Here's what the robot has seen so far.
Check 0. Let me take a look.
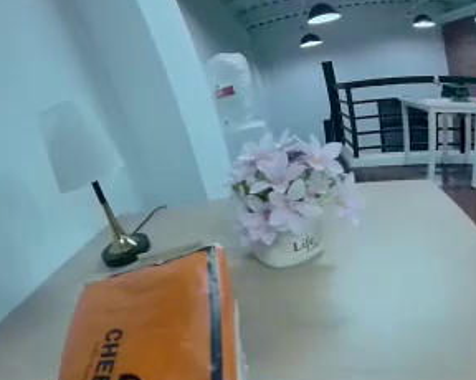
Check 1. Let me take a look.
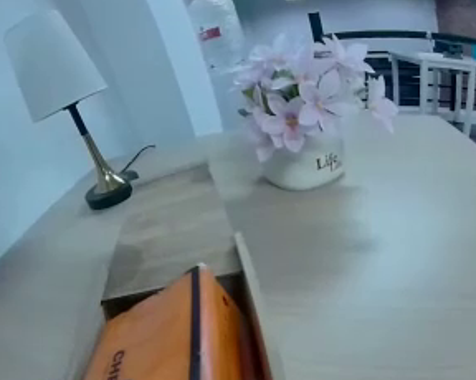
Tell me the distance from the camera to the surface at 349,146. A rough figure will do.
roughly 511 millimetres
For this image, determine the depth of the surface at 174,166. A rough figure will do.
roughly 579 millimetres
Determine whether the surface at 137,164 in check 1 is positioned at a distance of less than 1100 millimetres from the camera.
yes
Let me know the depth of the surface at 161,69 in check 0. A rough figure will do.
roughly 1002 millimetres
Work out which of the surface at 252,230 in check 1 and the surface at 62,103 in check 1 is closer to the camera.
the surface at 252,230 in check 1
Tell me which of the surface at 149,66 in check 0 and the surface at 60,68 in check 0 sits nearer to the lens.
the surface at 60,68 in check 0
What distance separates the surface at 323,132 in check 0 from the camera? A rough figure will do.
roughly 5448 millimetres
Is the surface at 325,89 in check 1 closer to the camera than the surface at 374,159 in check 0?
yes
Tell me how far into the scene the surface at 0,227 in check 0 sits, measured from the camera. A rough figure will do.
roughly 444 millimetres
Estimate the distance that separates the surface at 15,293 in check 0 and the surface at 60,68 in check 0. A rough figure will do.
roughly 801 millimetres
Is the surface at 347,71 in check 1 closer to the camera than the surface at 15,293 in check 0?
yes
